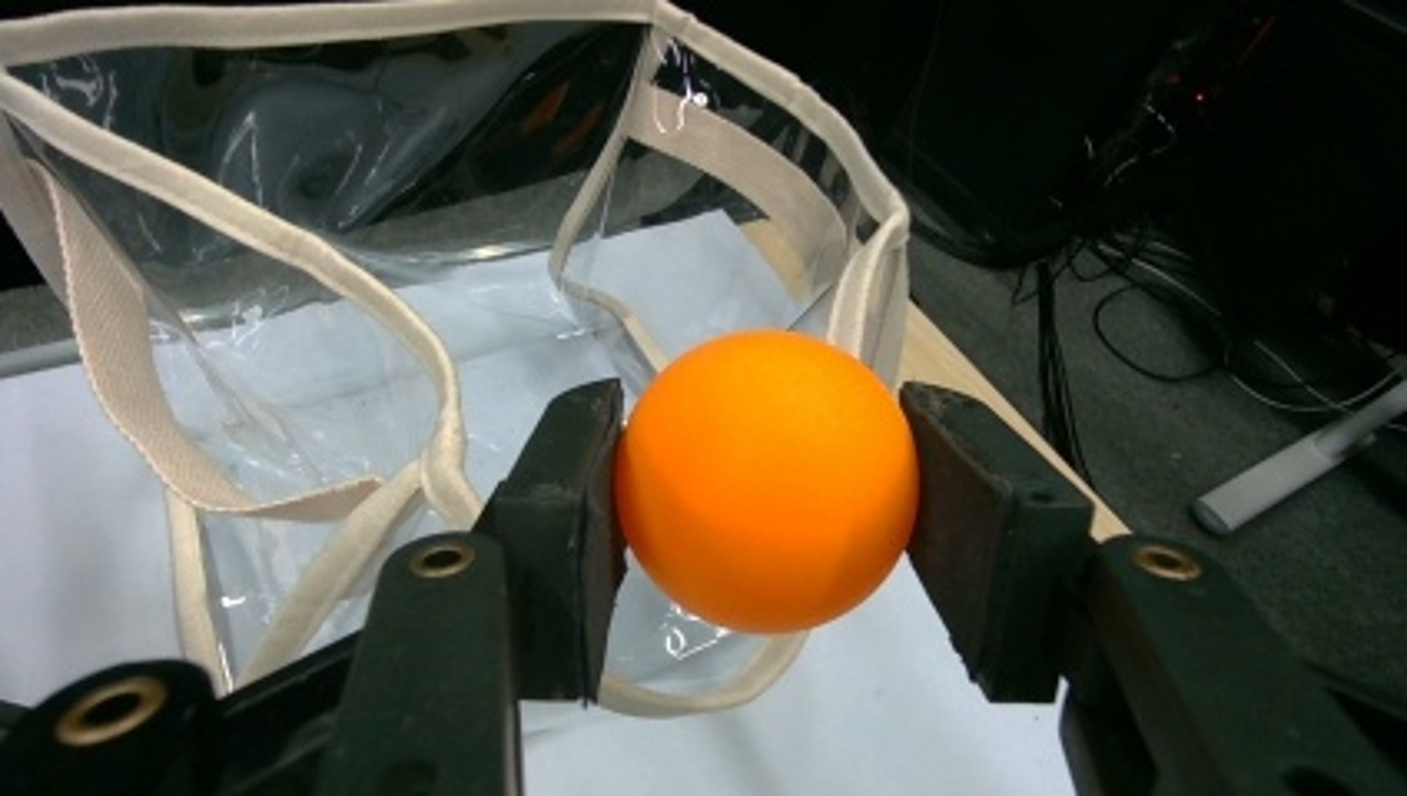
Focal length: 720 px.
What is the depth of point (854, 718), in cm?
31.3
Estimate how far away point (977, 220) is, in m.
1.59
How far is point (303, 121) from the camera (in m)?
0.26
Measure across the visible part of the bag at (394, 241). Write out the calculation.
True size ≈ 24.8 cm
Opposite edges: (87, 368), (790, 78)
Apparent size = sqrt((790 - 87)^2 + (368 - 78)^2) = 760 px
